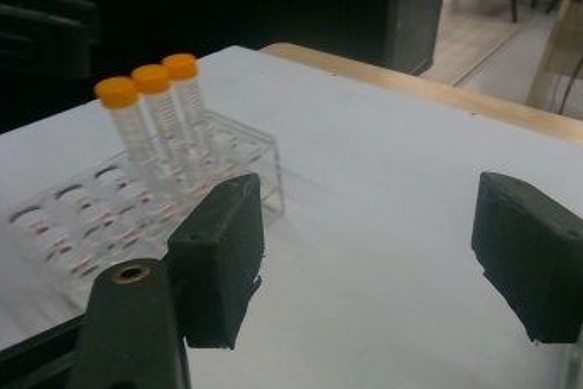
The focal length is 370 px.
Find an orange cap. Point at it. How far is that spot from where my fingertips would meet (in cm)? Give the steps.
Where the fingertips would meet: at (371, 224), depth ≈ 11.2 cm
Orange cap: at (115, 90), depth ≈ 21.0 cm
Ahead = object depth - fingertip depth = 21.0 - 11.2 = 9.8 cm
Right of the fingertips ≈ -14.0 cm
Down from the fingertips ≈ -7.1 cm
Distance = sqrt(ahead^2 + right^2 + down^2) = sqrt(9.8^2 + (-14.0)^2 + (-7.1)^2) = 18.5 cm
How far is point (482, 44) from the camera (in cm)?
259.1
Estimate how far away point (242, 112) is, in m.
0.435
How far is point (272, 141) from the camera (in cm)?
25.8
